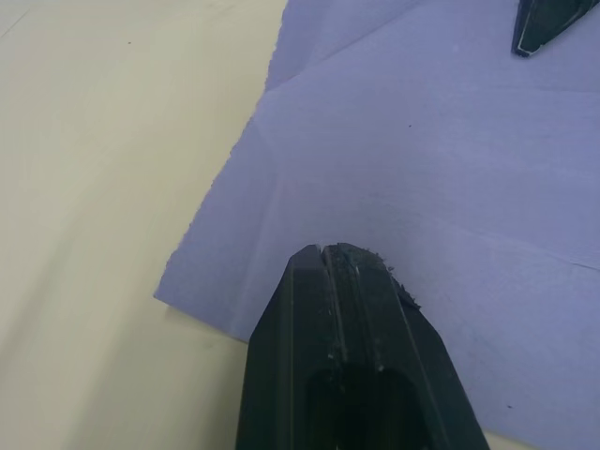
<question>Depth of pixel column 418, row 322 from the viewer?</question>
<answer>Pixel column 418, row 322 sits 2.5 in from the camera.</answer>
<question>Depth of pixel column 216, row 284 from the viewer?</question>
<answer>Pixel column 216, row 284 sits 3.9 in from the camera.</answer>
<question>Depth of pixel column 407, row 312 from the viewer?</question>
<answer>Pixel column 407, row 312 sits 2.6 in from the camera.</answer>
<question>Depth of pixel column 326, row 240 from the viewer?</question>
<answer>Pixel column 326, row 240 sits 4.0 in from the camera.</answer>
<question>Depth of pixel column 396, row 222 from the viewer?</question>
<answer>Pixel column 396, row 222 sits 4.0 in from the camera.</answer>
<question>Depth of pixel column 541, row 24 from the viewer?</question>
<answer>Pixel column 541, row 24 sits 4.6 in from the camera.</answer>
